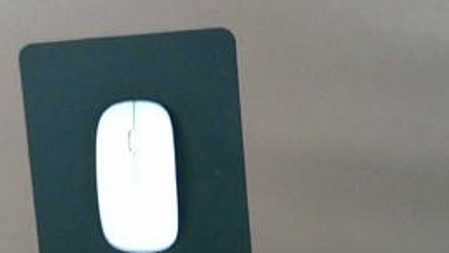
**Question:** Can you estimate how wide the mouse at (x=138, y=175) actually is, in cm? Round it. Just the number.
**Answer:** 6

